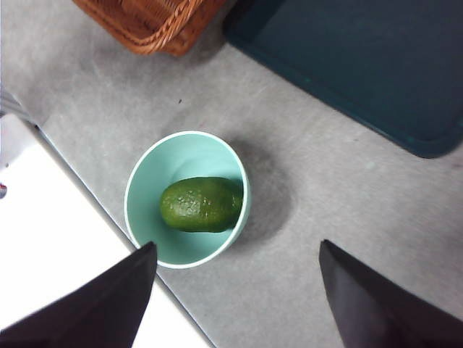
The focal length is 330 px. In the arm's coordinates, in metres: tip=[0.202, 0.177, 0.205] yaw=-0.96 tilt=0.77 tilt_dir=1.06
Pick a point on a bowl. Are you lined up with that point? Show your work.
Bowl: pixel (147, 185)
Where the gripper would land if lowered vertically: (318, 266)
Error right in the picture ≈ -0.152 m
Error up in the picture ≈ 0.074 m
Picture right, in the arm's axes = (cos(yaw), sin(yaw)) = (cos(-0.96), sin(-0.96)) = (0.574, -0.819)
Picture up, in the arm's axes = (-sin(yaw), cos(yaw)) = (0.819, 0.574)
Move = error right × picture right + error up × picture up = -0.152 × (0.574, -0.819) + 0.074 × (0.819, 0.574) = (-0.027, 0.167) m
New position = tip + move = (0.202, 0.177) + (-0.027, 0.167) = (0.175, 0.344) m
Distance to move = √((-0.027)² + 0.167²) = 0.169 m
Lined up (within 0.02 m)? 0.169 ≥ 0.02, so no
